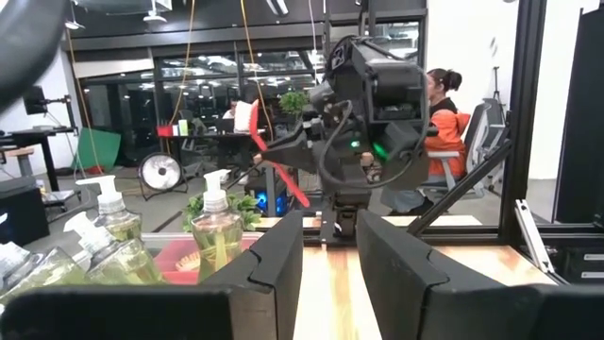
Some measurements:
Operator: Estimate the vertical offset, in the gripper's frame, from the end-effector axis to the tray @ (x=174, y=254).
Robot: Down: 22.2cm
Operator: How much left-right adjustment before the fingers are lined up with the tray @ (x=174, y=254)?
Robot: Left: 21.1cm
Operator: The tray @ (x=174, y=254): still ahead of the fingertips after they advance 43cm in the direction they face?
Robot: No
